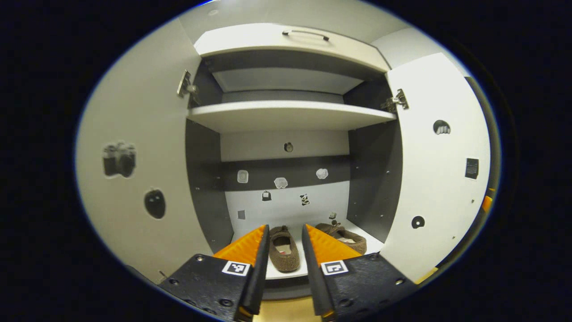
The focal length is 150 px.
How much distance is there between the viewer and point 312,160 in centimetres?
51.7

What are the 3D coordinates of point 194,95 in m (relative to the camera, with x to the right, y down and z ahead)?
(-0.171, -0.144, 0.196)

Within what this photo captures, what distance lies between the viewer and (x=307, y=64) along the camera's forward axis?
0.881ft

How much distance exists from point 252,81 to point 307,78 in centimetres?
16.9

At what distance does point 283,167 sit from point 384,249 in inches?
19.04

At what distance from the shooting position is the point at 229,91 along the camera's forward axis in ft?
1.37

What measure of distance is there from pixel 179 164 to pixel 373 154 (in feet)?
1.62

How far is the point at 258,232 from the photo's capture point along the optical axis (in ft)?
0.42

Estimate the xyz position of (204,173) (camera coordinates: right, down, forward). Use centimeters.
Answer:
(-19.6, 2.8, 30.0)

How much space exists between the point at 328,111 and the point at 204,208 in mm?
353

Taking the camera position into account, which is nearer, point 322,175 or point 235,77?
point 235,77

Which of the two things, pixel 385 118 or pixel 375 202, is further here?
pixel 375 202

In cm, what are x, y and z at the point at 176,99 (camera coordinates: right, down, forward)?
(-16.1, -10.7, 14.2)

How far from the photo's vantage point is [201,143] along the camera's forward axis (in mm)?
287

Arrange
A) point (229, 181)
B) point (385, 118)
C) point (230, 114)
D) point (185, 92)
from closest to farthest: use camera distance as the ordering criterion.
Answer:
point (185, 92)
point (230, 114)
point (385, 118)
point (229, 181)

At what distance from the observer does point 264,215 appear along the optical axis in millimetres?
495

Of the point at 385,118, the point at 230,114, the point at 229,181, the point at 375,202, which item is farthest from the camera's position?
the point at 229,181

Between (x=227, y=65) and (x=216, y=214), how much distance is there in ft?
1.44

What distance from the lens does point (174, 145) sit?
0.506 ft

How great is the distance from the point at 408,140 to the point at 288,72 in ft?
1.22

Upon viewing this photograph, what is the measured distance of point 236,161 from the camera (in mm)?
465

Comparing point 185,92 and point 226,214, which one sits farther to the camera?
point 226,214

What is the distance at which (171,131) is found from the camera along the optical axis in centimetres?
14.5
